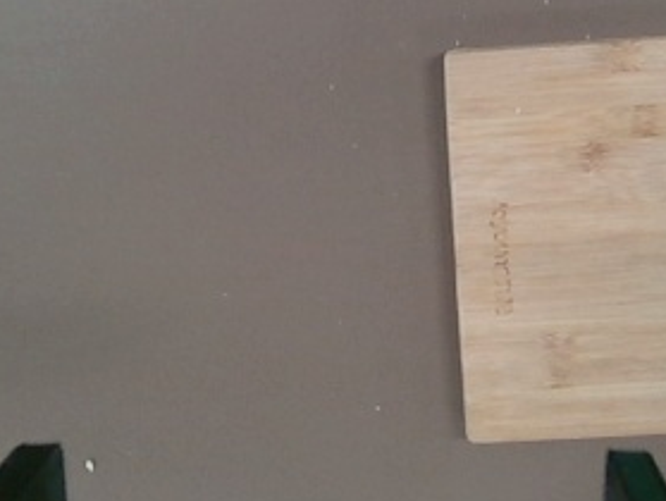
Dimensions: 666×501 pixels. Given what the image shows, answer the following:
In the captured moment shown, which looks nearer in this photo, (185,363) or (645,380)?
(645,380)

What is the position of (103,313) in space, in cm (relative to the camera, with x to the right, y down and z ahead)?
(-13.8, 3.7, 58.1)

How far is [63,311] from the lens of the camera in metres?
0.583

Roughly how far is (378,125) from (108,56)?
159mm

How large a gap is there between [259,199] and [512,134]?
152 millimetres

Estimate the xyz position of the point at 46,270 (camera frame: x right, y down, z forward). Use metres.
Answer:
(-0.171, 0.011, 0.575)

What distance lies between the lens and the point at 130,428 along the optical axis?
60.4 centimetres

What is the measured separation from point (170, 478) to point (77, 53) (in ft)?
0.892

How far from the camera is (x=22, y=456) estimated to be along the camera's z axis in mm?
150

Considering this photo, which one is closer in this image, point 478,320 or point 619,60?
point 619,60

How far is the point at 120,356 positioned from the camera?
0.589m

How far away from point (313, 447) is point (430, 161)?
0.647 ft

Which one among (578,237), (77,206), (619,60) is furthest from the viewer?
(77,206)

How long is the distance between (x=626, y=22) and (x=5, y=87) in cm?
35.6

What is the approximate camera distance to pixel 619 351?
541mm

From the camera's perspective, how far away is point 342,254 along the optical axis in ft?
1.812

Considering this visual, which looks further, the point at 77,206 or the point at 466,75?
the point at 77,206

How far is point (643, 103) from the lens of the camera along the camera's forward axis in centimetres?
49.2

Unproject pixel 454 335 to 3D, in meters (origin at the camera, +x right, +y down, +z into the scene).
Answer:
(0.074, 0.050, 0.562)

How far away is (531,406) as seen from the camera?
1.830ft

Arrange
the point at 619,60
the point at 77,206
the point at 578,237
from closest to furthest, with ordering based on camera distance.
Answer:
the point at 619,60 → the point at 578,237 → the point at 77,206

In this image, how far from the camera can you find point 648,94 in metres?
0.490

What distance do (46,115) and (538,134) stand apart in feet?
0.928
